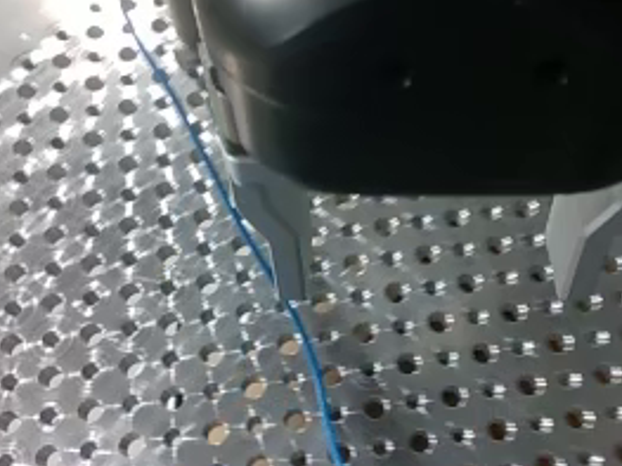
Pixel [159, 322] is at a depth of 27 cm.
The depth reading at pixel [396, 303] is 27 cm.
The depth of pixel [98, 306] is 28 cm.
